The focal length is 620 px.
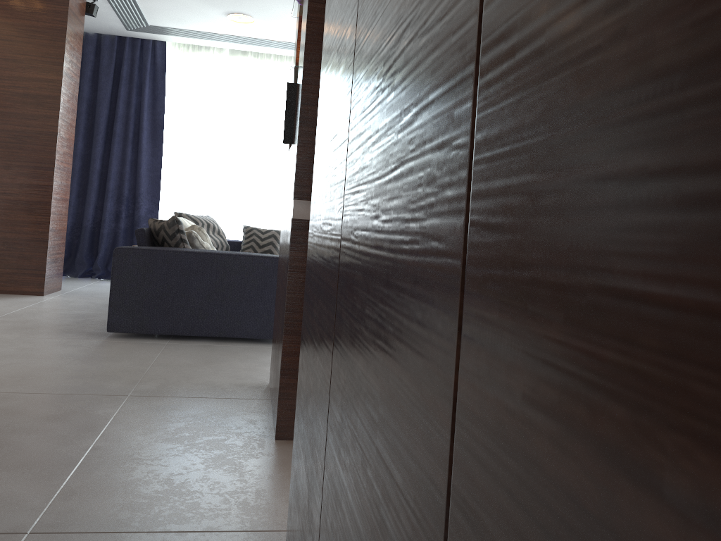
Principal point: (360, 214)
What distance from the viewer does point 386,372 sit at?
51 centimetres

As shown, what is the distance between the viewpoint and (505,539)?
0.88ft

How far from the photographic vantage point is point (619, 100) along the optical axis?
0.21 m

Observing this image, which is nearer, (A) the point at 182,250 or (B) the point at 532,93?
(B) the point at 532,93

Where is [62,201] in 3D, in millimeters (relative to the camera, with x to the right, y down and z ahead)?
(-2472, -109, 5156)

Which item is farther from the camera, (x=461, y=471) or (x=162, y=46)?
(x=162, y=46)

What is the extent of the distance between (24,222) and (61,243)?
0.42 metres

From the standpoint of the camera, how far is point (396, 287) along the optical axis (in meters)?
0.50

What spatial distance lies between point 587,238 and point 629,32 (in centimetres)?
7

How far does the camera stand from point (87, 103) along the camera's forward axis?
21.3 feet

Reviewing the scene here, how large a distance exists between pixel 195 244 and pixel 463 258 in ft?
11.9

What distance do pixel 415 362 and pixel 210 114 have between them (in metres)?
6.65

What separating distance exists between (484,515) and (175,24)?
20.7 ft

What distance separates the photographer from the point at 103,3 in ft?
18.2

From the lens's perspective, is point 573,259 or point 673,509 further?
point 573,259

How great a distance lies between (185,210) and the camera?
264 inches

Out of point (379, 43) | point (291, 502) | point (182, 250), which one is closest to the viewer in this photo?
point (379, 43)

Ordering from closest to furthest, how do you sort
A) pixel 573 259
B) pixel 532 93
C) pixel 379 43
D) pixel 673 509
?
pixel 673 509 → pixel 573 259 → pixel 532 93 → pixel 379 43

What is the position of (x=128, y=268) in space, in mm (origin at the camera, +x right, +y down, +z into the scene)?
(-1273, 291, 3413)

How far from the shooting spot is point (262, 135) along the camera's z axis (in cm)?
683

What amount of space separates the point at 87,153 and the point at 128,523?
5.83m

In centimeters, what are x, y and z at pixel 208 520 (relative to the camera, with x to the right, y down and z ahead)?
(-34, 69, 140)

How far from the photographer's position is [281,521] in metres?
1.42
